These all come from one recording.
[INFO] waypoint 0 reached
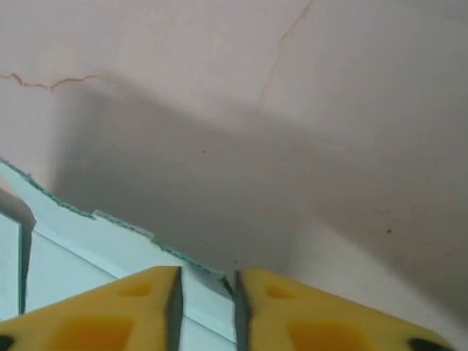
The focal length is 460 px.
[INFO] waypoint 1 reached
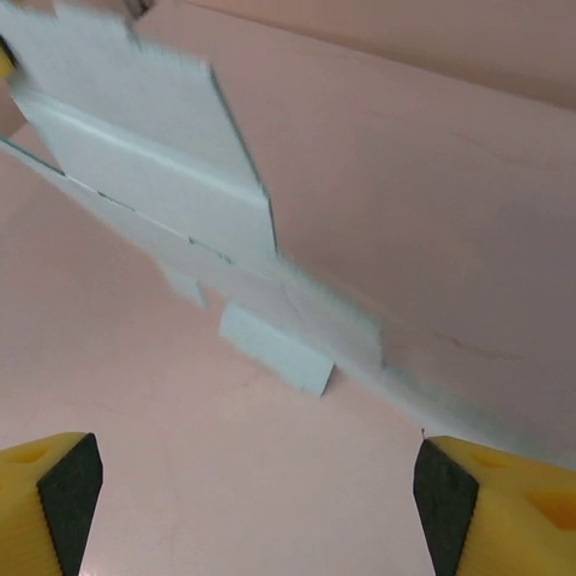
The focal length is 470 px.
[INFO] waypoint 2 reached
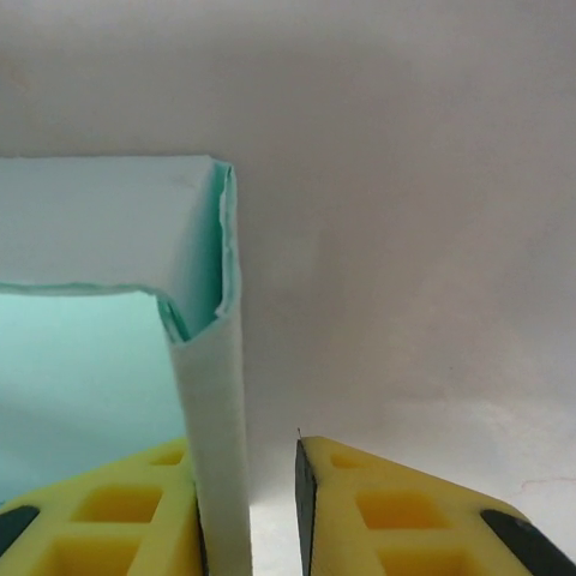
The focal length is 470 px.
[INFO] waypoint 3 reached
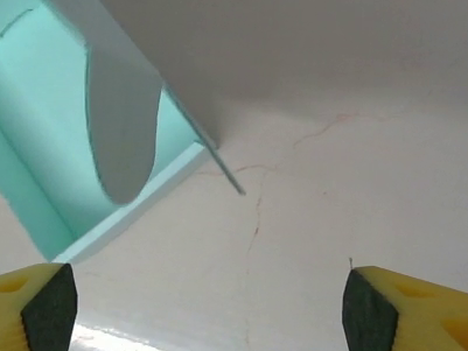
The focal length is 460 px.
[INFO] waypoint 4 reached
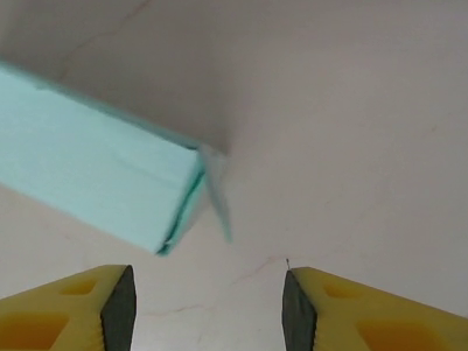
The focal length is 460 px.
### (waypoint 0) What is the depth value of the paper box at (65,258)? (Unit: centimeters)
16.0 cm

